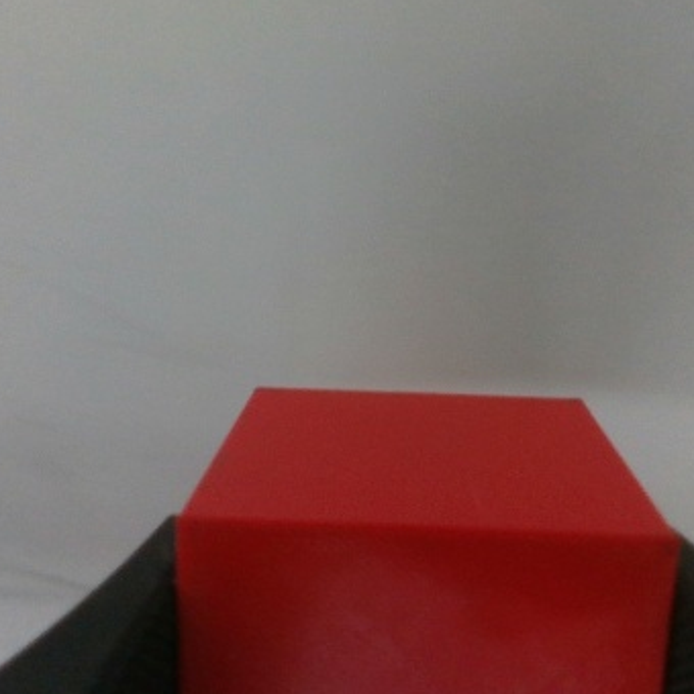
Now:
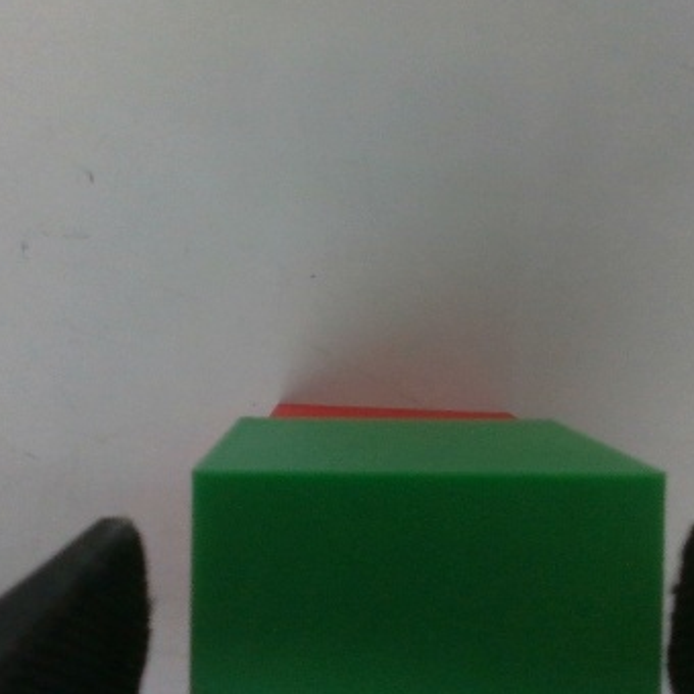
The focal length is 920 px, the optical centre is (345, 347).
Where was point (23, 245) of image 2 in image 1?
out of view
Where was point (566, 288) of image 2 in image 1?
[288, 190]
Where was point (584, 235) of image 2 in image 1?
[309, 129]
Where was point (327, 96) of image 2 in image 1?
out of view
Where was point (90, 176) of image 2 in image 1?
out of view
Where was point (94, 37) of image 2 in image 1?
out of view
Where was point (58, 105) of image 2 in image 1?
out of view
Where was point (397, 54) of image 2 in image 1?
out of view
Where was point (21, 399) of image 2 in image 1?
out of view
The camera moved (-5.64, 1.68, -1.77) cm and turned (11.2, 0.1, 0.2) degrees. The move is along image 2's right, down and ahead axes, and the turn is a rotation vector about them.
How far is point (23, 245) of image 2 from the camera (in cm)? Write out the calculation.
In image 1: out of view, so can't triangulate
Estimated depth ≈ 18.5 cm
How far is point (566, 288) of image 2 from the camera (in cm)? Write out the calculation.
In image 1: (288, 190)
Lens distortion: small
With the camera's turn undone = (288, 190) rotated by (-11.2, -0.1, -0.2) degrees = (287, 372)
Disparity in x = 287 - 566 = -279 px
Pixels from centre = 287 - 345 = -58 px
Depth = (focal length × move right - pixels from centre × move ahead) / disparity = (920 × (-5.64) - (-58) × (-1.77)) / (-279) = (-5188.8 - 102.66) / (-279) = -5291.46 / (-279) = 19.0 cm
